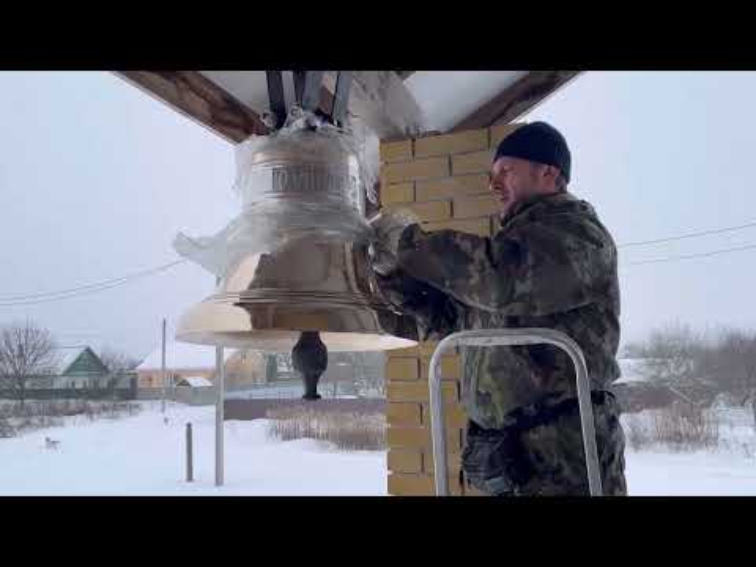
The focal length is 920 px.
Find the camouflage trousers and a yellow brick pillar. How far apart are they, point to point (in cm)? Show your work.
Camouflage trousers: at (547, 451), depth ≈ 248.8 cm
Yellow brick pillar: at (440, 207), depth ≈ 370.1 cm
Difference in the image plane ≈ 78.6 cm
Depth difference = 370.1 − 248.8 = 121.3 cm
Total distance = √(difference in the image plane² + depth difference²) = √(78.6² + 121.3²) = 144.5 cm
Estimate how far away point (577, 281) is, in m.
2.382
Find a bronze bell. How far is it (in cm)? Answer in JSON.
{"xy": [300, 259], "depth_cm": 222.7}
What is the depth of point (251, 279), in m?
2.214
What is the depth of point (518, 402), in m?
2.510
